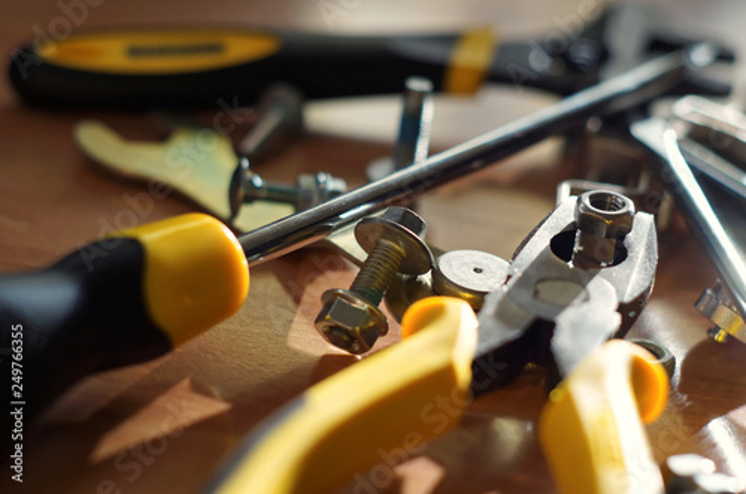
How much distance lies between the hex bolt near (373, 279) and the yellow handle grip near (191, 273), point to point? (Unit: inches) Approximately 1.6 in.
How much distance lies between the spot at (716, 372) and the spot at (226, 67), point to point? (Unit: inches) Approximately 7.1 in.
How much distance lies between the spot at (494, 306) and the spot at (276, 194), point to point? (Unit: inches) Approximately 3.3 in.
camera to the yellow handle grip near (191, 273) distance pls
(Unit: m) About 0.231 m from the camera.
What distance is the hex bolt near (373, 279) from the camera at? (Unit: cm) It's roughly 25.1 cm from the lens.
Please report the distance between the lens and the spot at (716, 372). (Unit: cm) Maybe 26.9 cm.
